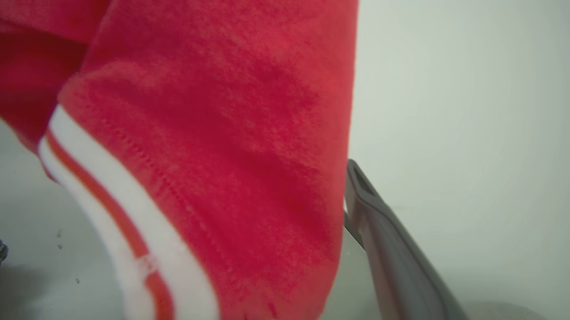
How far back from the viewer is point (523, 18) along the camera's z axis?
0.286 meters

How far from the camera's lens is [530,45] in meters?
0.284
